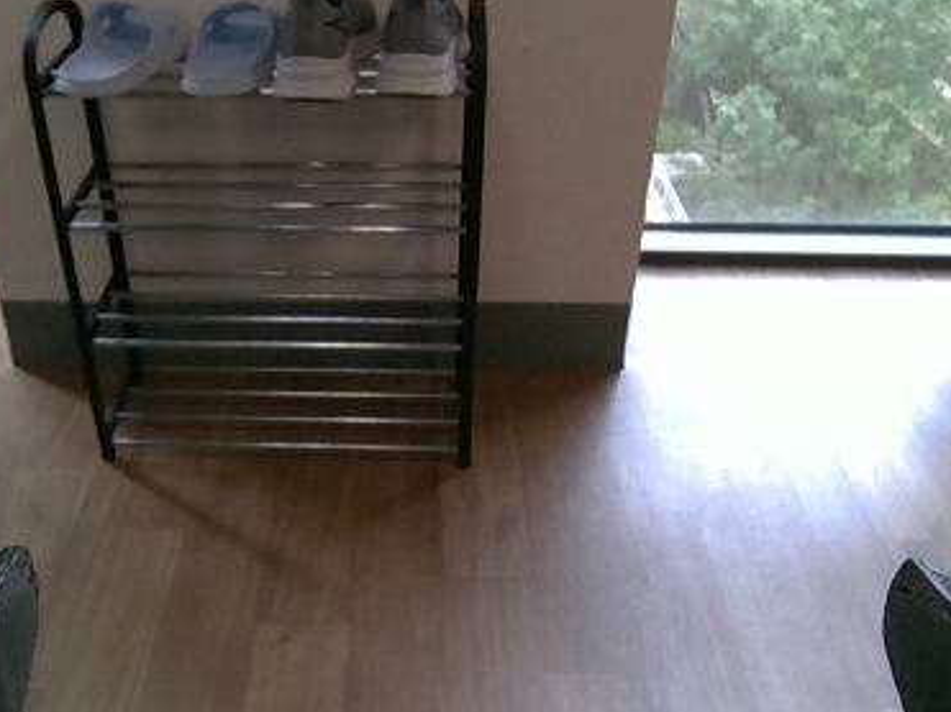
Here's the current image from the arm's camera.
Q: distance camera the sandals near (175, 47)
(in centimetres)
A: About 122.8 centimetres.
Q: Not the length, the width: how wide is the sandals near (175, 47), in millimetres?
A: Maybe 123 millimetres.
